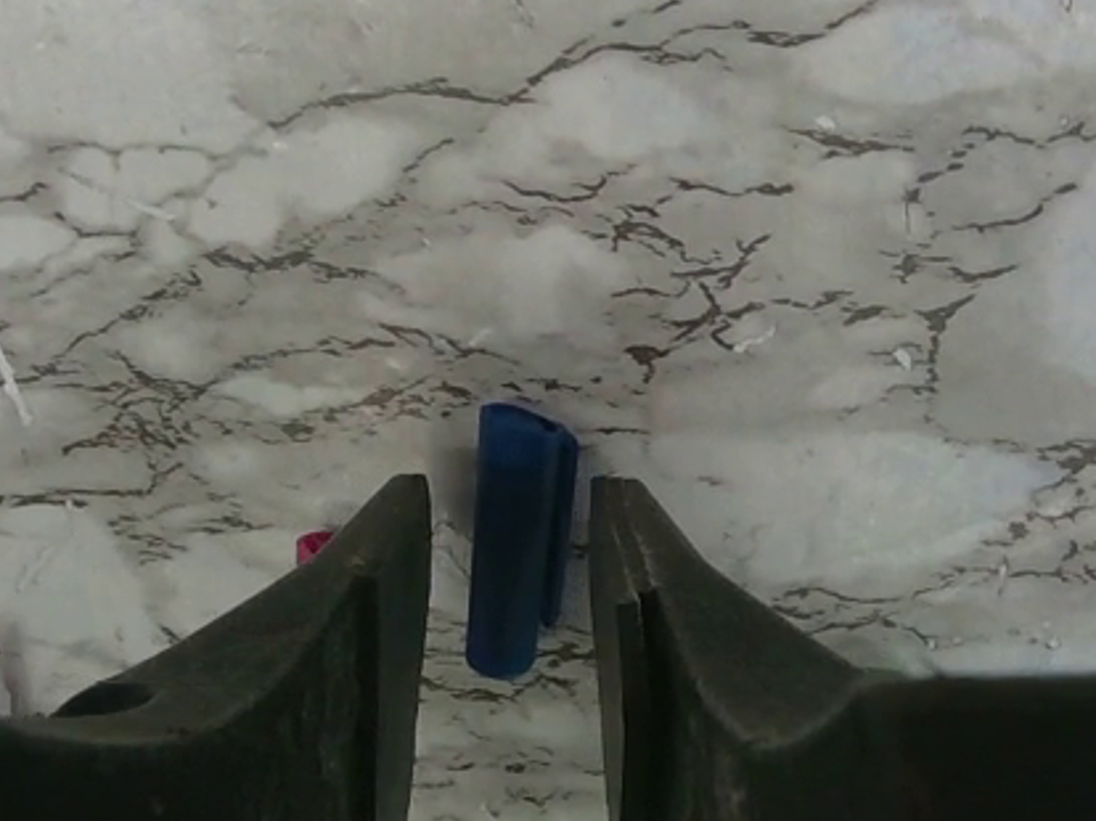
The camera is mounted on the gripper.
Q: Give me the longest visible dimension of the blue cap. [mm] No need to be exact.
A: It's 42 mm long.
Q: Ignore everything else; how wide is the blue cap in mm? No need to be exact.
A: Close to 15 mm.
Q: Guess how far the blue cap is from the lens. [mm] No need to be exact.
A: The camera is 154 mm from the blue cap.
